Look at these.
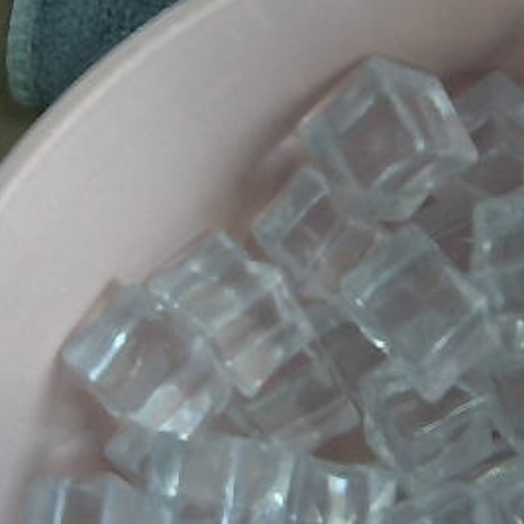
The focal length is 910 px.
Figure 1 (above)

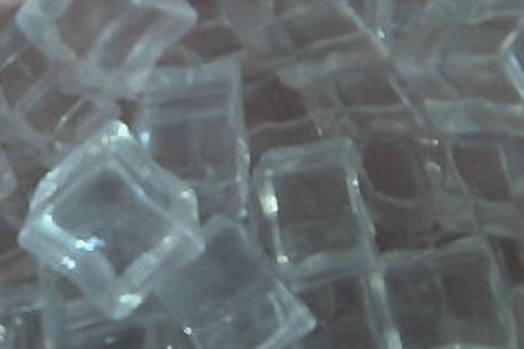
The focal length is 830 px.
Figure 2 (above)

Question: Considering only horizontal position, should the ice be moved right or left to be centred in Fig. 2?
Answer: right

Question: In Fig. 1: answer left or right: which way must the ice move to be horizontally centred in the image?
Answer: left

